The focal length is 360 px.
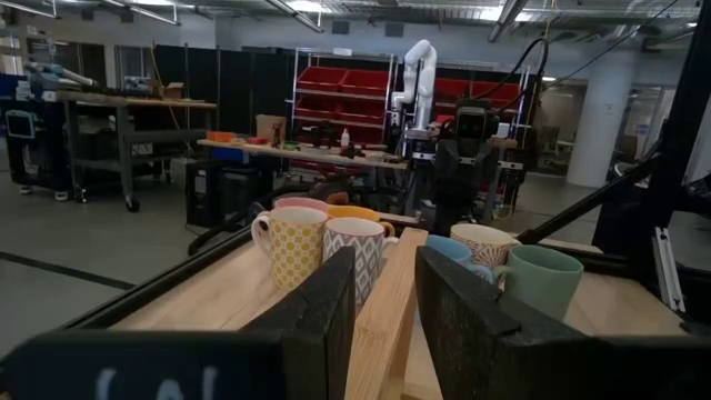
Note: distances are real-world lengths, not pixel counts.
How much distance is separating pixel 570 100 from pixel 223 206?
4694 millimetres

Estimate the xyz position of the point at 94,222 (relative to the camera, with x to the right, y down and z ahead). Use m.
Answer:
(-2.536, 0.183, 3.429)

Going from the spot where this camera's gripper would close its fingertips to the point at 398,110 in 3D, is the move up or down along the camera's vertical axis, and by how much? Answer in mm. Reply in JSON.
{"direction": "up", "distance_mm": 781}

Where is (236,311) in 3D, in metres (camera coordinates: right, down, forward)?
(-0.152, 0.134, 0.446)

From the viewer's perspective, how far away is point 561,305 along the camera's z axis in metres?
0.449

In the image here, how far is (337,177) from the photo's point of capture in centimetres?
314.0

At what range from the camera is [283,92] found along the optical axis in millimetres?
4868

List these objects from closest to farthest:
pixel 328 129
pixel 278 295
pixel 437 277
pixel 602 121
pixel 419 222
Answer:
pixel 437 277
pixel 278 295
pixel 419 222
pixel 328 129
pixel 602 121

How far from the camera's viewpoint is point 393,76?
14.667 feet

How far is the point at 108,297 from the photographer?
225.1 cm

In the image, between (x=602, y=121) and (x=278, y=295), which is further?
(x=602, y=121)

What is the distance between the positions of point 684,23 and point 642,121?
1271mm

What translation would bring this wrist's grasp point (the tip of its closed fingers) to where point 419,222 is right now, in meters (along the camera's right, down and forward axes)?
(0.129, 0.024, 0.709)

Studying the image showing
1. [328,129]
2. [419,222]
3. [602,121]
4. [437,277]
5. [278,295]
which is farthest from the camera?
[602,121]

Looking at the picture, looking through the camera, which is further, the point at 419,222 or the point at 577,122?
the point at 577,122

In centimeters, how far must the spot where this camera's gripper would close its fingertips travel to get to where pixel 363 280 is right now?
39.0

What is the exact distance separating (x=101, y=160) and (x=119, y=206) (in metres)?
0.536

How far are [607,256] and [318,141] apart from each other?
3.262 meters

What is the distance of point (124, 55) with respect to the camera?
525.8 centimetres

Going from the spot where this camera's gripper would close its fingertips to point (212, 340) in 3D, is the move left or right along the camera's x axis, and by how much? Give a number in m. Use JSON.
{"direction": "left", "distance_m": 0.024}

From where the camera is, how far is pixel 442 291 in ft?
0.268

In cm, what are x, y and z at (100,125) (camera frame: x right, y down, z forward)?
(-292.8, -89.6, 404.4)

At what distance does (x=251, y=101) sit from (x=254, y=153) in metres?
1.624

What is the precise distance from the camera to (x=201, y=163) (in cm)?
348.9

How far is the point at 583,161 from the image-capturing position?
490.8 centimetres

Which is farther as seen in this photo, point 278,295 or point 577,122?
point 577,122

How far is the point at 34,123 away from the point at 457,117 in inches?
197.03
